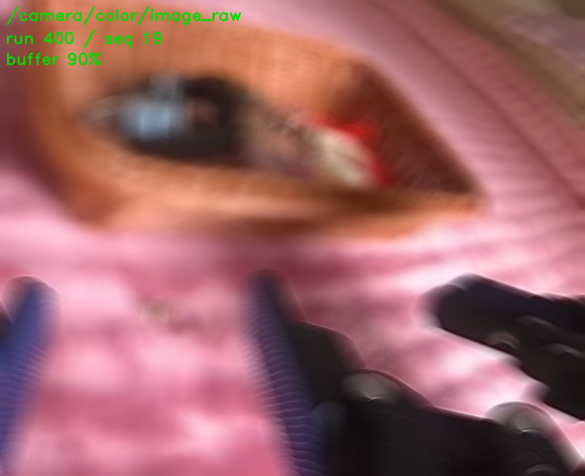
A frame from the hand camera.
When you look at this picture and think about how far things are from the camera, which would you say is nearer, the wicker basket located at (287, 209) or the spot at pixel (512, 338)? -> The spot at pixel (512, 338).
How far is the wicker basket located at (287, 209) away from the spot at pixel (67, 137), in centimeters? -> 9.8 cm.
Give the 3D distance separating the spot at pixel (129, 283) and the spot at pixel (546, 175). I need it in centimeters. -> 67.6 cm.
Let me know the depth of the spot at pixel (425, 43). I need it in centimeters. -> 90.3 cm.
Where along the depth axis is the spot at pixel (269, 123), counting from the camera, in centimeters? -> 34.5 cm.
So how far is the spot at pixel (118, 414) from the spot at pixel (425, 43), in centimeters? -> 89.2 cm.
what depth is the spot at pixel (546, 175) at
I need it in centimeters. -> 71.5 cm.
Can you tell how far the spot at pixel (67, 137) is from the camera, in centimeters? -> 17.7 cm.
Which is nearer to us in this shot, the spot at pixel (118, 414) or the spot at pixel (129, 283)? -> The spot at pixel (118, 414).
